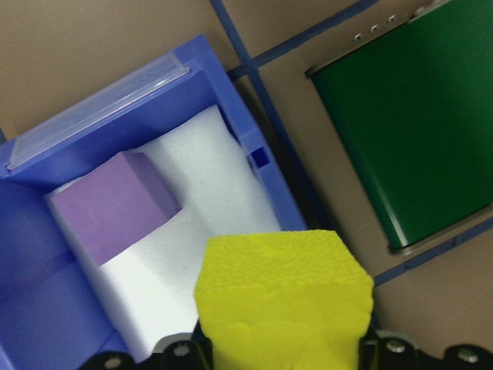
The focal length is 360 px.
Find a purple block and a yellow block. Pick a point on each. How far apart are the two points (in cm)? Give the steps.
Purple block: at (116, 203), depth ≈ 24.8 cm
Yellow block: at (284, 297), depth ≈ 11.7 cm
Gap across the image ≈ 10.7 cm
Depth gap = 24.8 − 11.7 = 13.1 cm
Total distance = √(gap across the image² + depth gap²) = √(10.7² + 13.1²) = 16.9 cm
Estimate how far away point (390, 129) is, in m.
0.265
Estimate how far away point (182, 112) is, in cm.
29.3
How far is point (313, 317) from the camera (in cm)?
11.9
